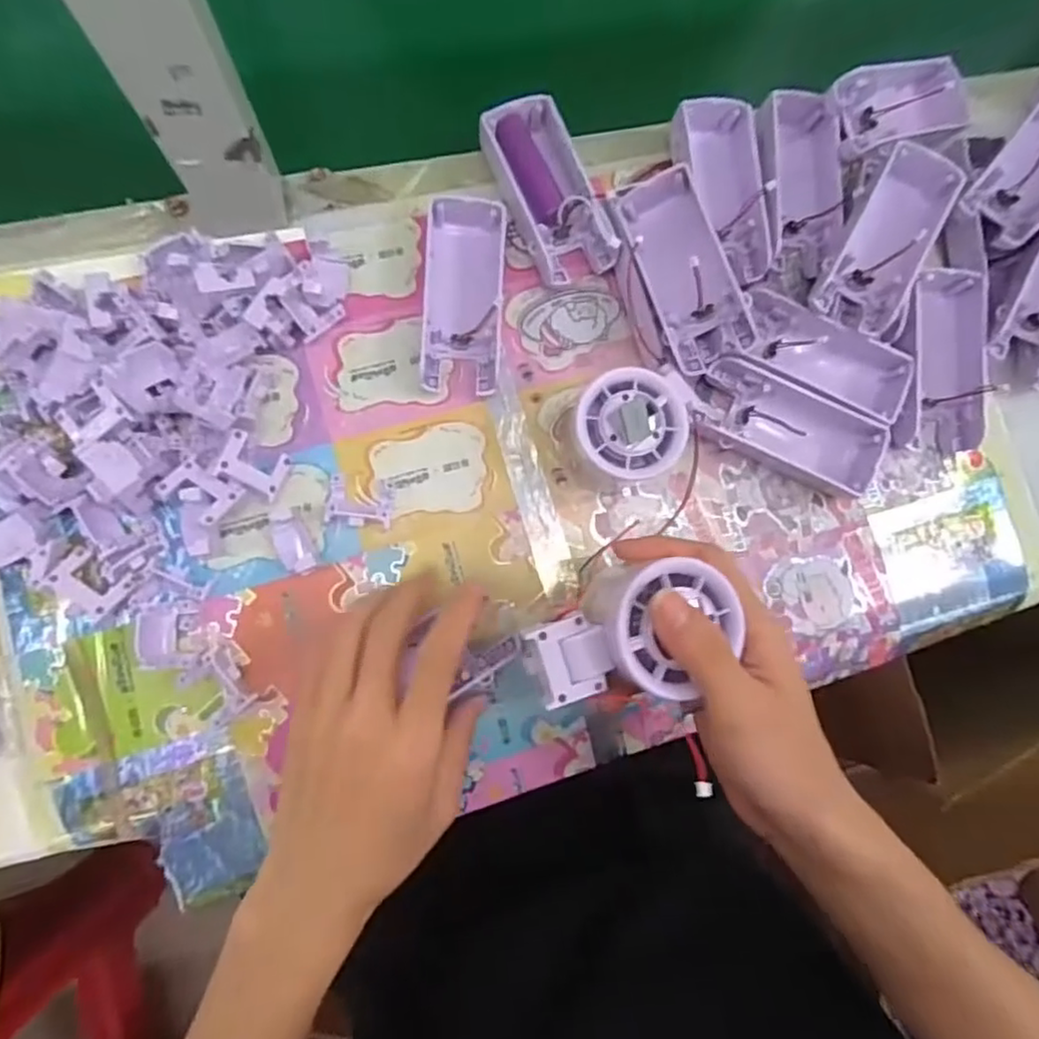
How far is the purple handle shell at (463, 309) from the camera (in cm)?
37.1
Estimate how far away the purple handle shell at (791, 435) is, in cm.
38.6
